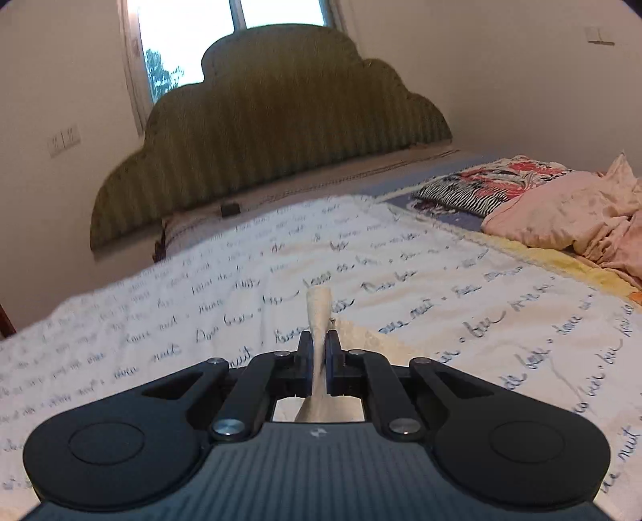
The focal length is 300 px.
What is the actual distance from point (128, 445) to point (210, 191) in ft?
4.326

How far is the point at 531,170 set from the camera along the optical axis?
2.502ft

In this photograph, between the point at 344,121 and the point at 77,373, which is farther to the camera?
the point at 344,121

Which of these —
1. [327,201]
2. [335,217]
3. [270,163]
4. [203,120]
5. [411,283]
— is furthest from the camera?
[270,163]

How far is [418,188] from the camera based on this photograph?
0.852 meters

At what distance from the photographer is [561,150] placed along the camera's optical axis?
43.34 inches

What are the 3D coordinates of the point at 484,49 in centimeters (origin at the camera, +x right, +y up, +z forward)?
(97.4, 130.5, 120.5)

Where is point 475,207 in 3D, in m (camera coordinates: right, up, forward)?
(0.357, 0.142, 0.610)

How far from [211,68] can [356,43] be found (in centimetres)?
80.6

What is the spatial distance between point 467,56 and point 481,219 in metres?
1.538

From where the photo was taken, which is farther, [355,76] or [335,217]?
[355,76]

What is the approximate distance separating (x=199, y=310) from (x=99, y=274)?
1133mm

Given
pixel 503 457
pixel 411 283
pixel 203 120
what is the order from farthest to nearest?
pixel 203 120 > pixel 411 283 > pixel 503 457

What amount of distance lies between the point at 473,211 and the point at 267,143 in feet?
3.228

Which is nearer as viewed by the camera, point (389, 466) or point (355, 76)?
point (389, 466)

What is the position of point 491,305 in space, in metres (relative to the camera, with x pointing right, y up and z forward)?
(0.184, -0.038, 0.281)

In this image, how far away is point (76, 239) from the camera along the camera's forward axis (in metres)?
1.023

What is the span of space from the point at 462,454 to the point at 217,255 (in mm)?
554

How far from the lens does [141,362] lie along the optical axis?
1.019 feet

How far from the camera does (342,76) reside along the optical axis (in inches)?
50.75

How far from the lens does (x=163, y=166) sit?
1092 mm

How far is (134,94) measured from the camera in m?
0.963

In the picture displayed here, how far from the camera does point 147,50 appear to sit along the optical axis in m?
0.922
